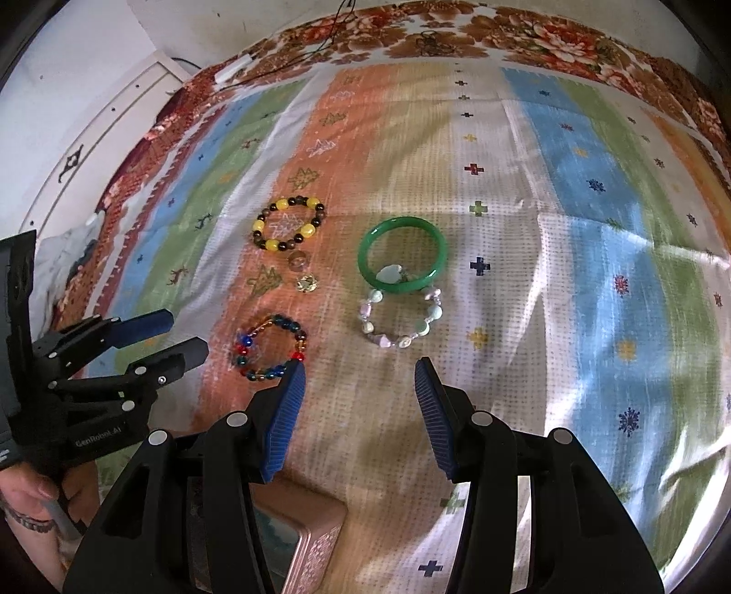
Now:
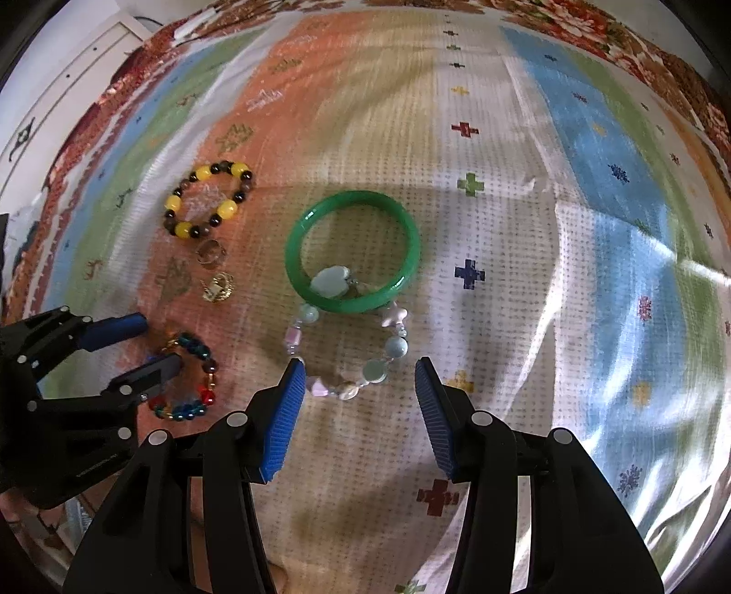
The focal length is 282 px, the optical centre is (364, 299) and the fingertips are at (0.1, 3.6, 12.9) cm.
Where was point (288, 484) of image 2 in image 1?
[358, 418]
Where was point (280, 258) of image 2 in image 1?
[352, 263]
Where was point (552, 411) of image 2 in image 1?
[545, 352]
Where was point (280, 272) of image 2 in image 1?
[353, 272]
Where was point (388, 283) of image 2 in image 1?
[427, 273]
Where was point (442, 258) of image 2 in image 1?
[461, 257]
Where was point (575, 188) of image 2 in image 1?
[555, 202]
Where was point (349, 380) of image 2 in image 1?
[405, 334]
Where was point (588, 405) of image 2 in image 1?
[577, 354]
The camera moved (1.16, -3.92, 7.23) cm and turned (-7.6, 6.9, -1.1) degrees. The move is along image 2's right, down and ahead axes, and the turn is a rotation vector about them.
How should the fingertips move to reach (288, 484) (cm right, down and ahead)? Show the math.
In image 1: (358, 418)
Lens distortion: too large to triangulate
Depth: about 12.0 cm
Right of the camera: about -4.0 cm
Down from the camera: about 9.7 cm
From the fingertips = (right, down, depth) - fingertips = (-4.0, 9.7, 12.0) - (0.1, 3.6, 12.9) = (-4.1, 6.1, -0.9) cm
Between the fingers? no
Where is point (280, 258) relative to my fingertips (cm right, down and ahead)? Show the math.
In image 1: (352, 263)
Lens distortion: too large to triangulate
Depth: about 15.8 cm
Right of the camera: about -4.9 cm
Down from the camera: about -2.4 cm
From the fingertips = (right, down, depth) - fingertips = (-4.9, -2.4, 15.8) - (0.1, 3.6, 12.9) = (-5.0, -6.0, 2.9) cm
Between the fingers? no
